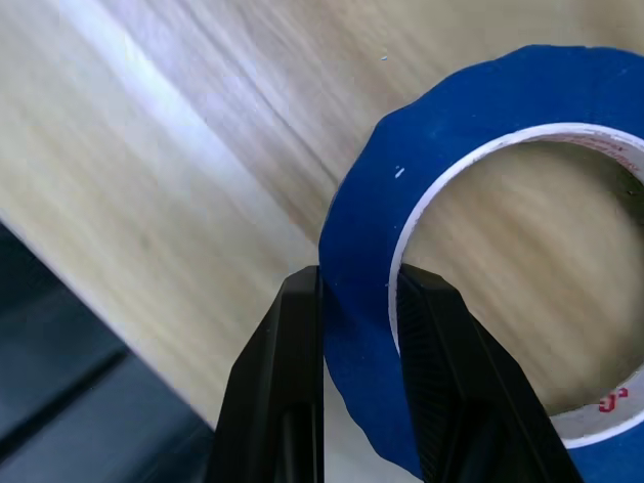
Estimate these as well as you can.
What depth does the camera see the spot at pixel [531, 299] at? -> 11.7 centimetres
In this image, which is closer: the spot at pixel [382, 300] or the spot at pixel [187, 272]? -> the spot at pixel [382, 300]
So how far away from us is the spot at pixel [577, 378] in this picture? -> 11.3 centimetres
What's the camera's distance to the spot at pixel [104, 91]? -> 11.0 centimetres
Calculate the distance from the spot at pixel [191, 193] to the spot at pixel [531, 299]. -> 10.2 centimetres
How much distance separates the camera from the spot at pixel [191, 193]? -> 11.5 centimetres
